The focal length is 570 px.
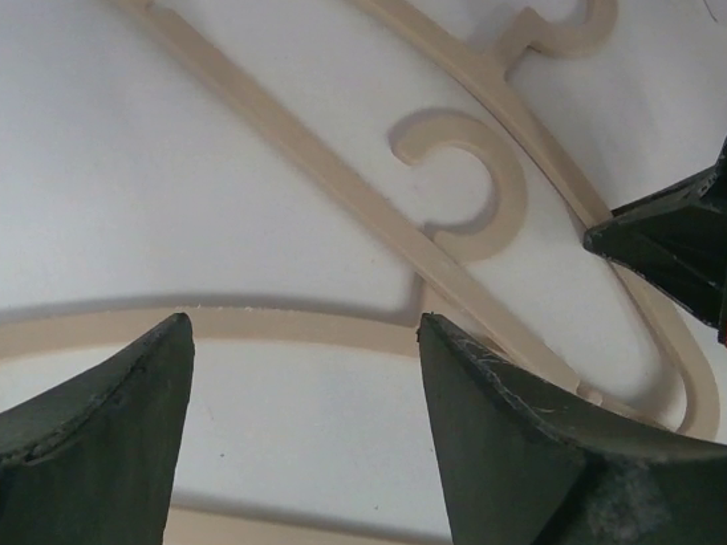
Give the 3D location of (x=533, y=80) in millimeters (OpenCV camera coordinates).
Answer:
(95, -109, 328)

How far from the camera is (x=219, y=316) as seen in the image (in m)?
0.26

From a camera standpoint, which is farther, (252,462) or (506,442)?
(252,462)

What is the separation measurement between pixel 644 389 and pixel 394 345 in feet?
0.47

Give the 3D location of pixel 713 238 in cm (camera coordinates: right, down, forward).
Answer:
(14.6, -1.5, 25.1)

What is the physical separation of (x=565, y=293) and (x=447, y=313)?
0.231ft

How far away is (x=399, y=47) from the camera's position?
305 mm

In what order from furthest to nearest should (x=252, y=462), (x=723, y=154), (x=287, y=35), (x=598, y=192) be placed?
1. (x=598, y=192)
2. (x=287, y=35)
3. (x=252, y=462)
4. (x=723, y=154)

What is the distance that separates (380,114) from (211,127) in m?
0.09

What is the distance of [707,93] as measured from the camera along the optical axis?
0.36m

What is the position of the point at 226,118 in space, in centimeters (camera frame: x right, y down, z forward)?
(-6.7, -7.5, 27.1)

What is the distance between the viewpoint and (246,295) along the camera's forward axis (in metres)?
0.26

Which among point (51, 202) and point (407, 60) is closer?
point (51, 202)

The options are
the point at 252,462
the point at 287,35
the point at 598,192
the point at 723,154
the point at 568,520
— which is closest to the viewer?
the point at 568,520

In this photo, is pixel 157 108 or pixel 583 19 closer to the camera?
pixel 157 108

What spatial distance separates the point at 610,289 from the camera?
12.76 inches

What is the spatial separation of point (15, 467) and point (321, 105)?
25.4 cm

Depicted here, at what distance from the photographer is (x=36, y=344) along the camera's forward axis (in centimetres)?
23.3

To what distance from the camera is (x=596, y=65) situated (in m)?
0.34

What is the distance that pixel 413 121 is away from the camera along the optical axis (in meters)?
0.30

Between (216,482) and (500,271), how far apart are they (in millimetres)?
174

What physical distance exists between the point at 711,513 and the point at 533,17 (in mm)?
335

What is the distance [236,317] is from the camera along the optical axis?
10.23 inches
